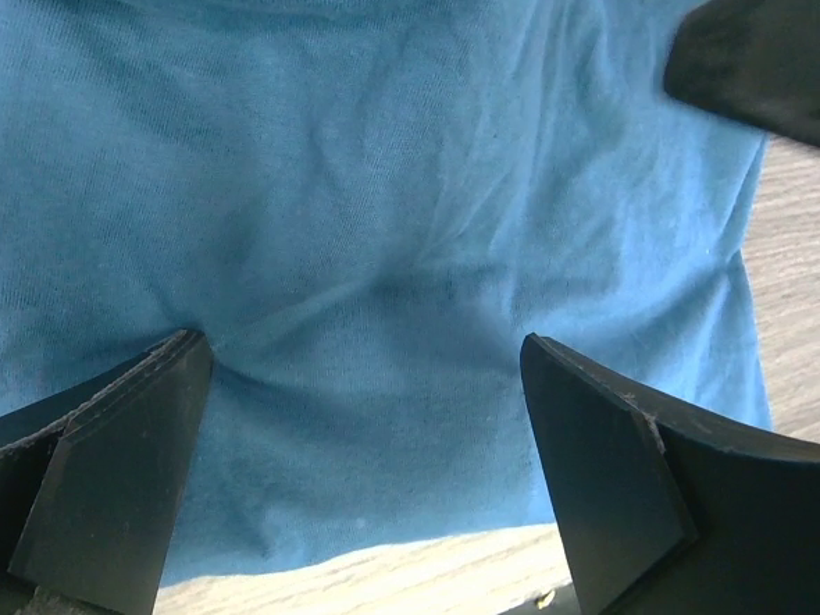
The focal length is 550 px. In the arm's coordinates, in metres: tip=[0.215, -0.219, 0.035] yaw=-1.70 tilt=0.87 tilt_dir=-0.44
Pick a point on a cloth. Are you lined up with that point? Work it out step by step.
Cloth: at (367, 166)
Where the gripper would land if it went straight down: (356, 346)
Offset right in the picture ≈ 0.001 m
Offset up in the picture ≈ 0.051 m
Picture right, in the arm's axes = (cos(yaw), sin(yaw)) = (cos(-1.70), sin(-1.70)) = (-0.129, -0.992)
Picture up, in the arm's axes = (-sin(yaw), cos(yaw)) = (0.992, -0.129)
Move = offset right × picture right + offset up × picture up = 0.001 × (-0.129, -0.992) + 0.051 × (0.992, -0.129) = (0.050, -0.008) m
Target = tip + move = (0.215, -0.219) + (0.050, -0.008) = (0.265, -0.227) m
Length of the move = √(0.050² + (-0.008)²) = 0.051 m
Lined up (within 0.02 m)? 0.051 ≥ 0.02, so no
